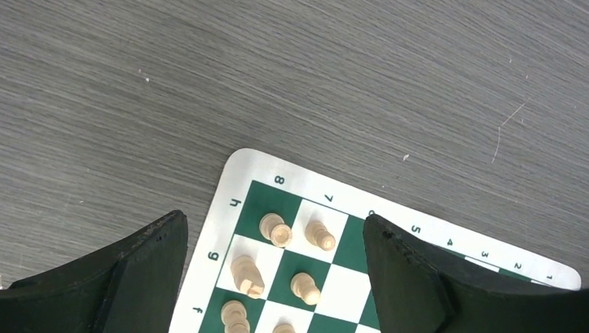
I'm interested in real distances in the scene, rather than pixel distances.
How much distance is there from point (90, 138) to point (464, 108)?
0.263 m

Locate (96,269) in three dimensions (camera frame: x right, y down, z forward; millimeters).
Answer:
(-48, 25, 82)

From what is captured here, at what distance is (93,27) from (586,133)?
1.280 ft

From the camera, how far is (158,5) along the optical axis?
0.688 ft

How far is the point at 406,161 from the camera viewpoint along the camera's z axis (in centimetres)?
26.4

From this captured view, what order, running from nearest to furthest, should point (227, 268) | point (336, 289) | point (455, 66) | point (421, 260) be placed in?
point (421, 260), point (227, 268), point (336, 289), point (455, 66)

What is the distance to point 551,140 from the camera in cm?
30.4

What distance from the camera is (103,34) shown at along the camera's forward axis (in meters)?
0.202

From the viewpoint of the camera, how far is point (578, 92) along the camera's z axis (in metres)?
0.309

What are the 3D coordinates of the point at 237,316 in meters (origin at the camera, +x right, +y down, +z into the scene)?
(-0.036, 0.094, 0.215)

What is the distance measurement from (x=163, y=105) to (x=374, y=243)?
152 mm

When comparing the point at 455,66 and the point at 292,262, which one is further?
the point at 455,66

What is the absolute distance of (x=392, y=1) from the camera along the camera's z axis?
0.255 m

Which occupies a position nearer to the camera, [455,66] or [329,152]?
[329,152]

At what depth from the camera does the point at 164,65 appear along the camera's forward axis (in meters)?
0.212

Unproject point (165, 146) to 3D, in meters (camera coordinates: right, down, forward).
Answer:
(-0.079, -0.012, 0.214)

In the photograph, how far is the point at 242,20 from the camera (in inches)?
8.85

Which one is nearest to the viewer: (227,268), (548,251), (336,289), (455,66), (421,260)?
(421,260)

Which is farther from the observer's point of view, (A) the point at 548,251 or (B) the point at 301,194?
(A) the point at 548,251

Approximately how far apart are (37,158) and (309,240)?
173 millimetres

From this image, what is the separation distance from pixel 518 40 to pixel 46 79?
13.22 inches

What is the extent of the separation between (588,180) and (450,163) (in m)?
0.147

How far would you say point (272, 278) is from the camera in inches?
9.32
